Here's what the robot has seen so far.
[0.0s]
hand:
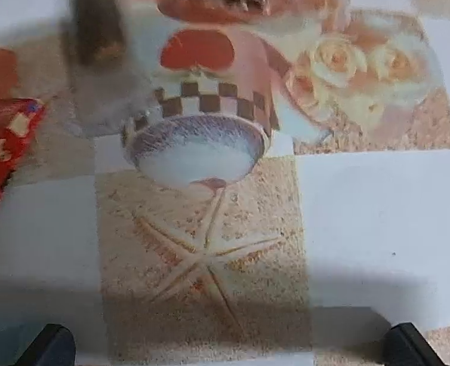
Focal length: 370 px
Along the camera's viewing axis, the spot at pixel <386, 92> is 123 mm out.
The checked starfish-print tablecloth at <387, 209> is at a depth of 112 mm.
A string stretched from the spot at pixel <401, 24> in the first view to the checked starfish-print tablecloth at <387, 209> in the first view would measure 81 mm.
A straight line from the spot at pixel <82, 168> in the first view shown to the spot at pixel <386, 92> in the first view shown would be 110 mm long.
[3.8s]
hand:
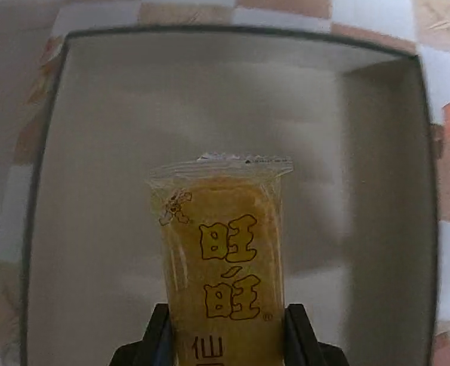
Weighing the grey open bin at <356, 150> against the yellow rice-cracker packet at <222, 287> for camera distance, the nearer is the yellow rice-cracker packet.
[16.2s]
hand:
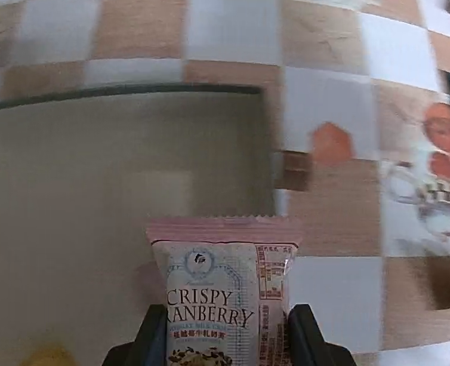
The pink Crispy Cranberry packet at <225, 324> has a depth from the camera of 112 mm.
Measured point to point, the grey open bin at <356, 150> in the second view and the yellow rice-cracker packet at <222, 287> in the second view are 140 mm apart.
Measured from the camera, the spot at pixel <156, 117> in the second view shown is 218 mm away.
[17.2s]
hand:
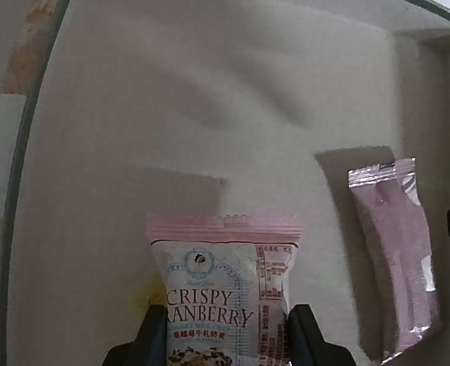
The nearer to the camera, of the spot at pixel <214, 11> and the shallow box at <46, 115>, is the shallow box at <46, 115>.
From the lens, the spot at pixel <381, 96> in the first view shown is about 123 mm away.
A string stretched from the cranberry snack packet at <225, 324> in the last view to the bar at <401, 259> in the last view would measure 92 mm.
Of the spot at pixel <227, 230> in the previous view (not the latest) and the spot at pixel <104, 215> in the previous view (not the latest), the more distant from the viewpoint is the spot at pixel <104, 215> in the previous view (not the latest).
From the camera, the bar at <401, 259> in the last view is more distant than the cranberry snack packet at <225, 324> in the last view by 41 mm.
